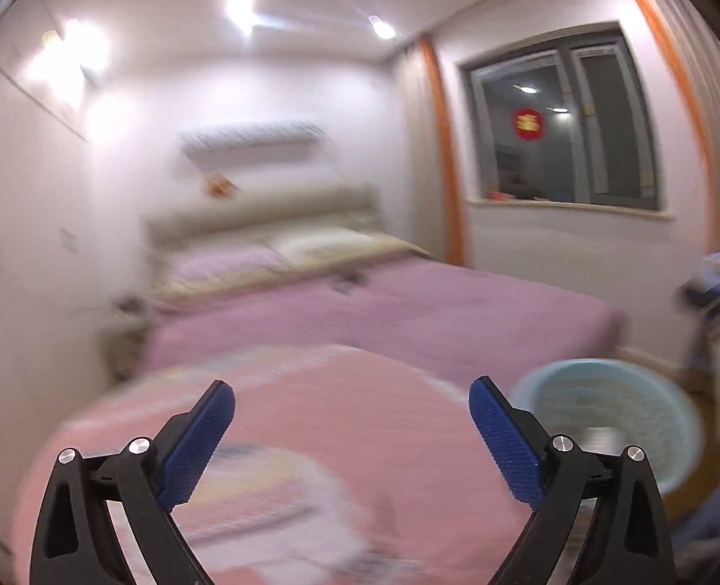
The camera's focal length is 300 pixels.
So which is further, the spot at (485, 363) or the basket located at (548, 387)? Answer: the spot at (485, 363)
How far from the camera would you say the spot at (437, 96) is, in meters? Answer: about 2.13 metres
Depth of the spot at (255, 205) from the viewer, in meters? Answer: about 2.07 metres
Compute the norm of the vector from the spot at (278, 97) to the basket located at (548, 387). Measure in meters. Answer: about 2.70 metres
